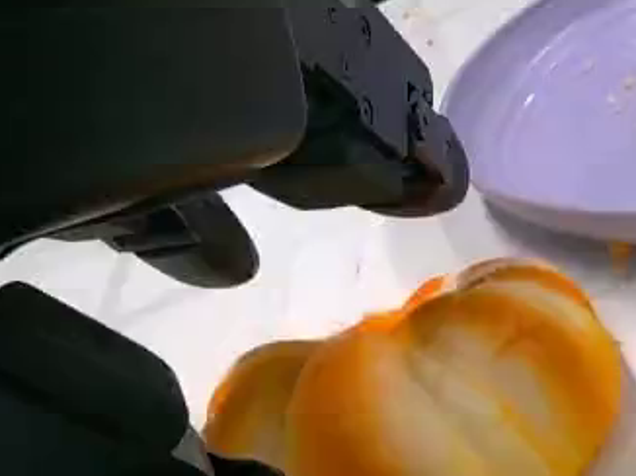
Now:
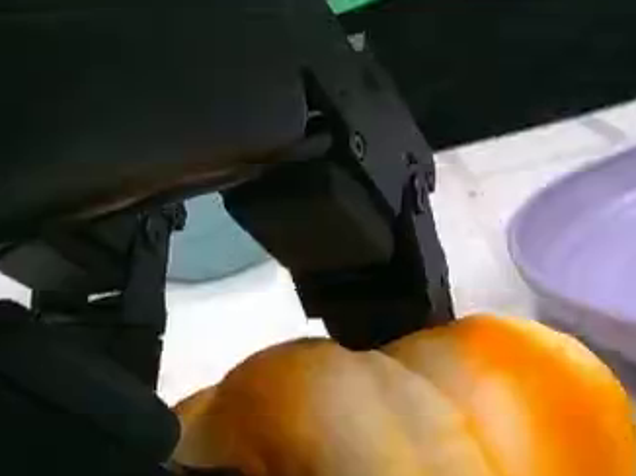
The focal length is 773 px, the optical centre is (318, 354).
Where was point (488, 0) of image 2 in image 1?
out of view
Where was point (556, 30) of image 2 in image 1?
out of view
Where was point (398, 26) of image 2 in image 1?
out of view
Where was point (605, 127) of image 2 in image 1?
out of view
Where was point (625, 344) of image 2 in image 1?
[532, 220]
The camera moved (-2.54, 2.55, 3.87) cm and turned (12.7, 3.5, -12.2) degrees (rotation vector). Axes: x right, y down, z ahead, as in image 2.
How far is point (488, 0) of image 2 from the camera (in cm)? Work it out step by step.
In image 1: out of view, so can't triangulate
Depth by eye ≈ 70.6 cm
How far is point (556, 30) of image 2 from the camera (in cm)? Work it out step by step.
In image 1: out of view, so can't triangulate
Depth by eye ≈ 71.5 cm
